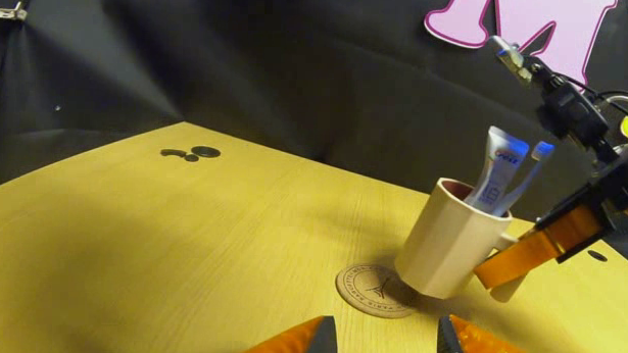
Tell me which of the point at [604, 152] and the point at [233, 15] is more distant from the lens.
Answer: the point at [233, 15]
does the point at [228, 297] exceed 16 cm in distance from the camera
Reply YES or NO.
Answer: YES
How far back from the lens is the point at [625, 301] in cm?
Answer: roughly 32 cm
how far the point at [233, 15] from the point at [228, 297]
Report lengths in cm.
Answer: roughly 52 cm
ok so the point at [261, 245] and the point at [559, 32], which one is further away from the camera in this shot
Answer: the point at [559, 32]
Give me the range from the camera to the point at [212, 267]. Report lengths in cm.
Answer: roughly 29 cm
What distance separates the point at [212, 267] from the point at [604, 152] in cm?
Answer: roughly 37 cm
Say how far the point at [261, 245] is from the point at [625, 301]. Report lengths in cm.
Answer: roughly 59 cm
